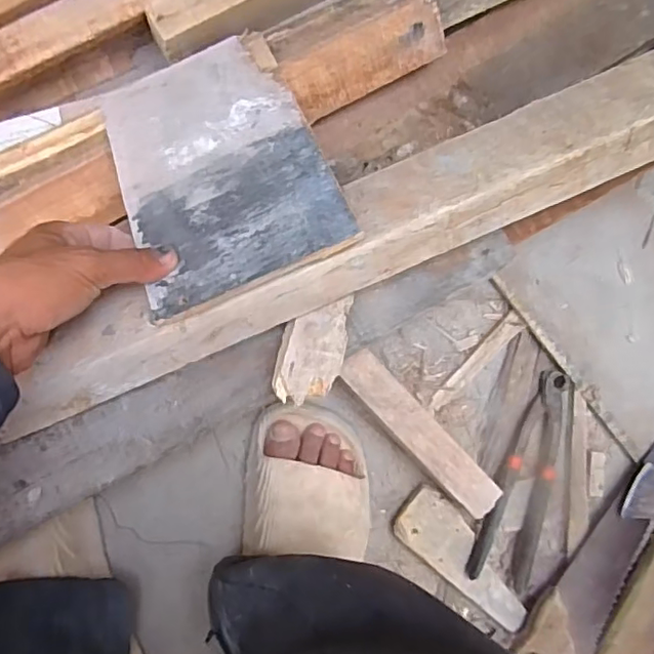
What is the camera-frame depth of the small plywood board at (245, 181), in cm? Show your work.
Opposite edges: (169, 66), (260, 283)
True size across the view ≈ 18.0 cm
Size in the image = √((260 - 169)² + (283 - 66)²) = 235 px
Focal length ≈ 610 px
Depth = focal length · true size / size in the image = 610 · 18.0 / 235 = 46.7 cm
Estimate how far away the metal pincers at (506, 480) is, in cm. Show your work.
Opposite edges: (566, 375), (514, 586)
True size across the view ≈ 22.0 cm
Size in the image = √((566 - 514)² + (586 - 375)²) = 217 px
Depth = focal length · true size / size in the image = 610 · 22.0 / 217 = 61.8 cm
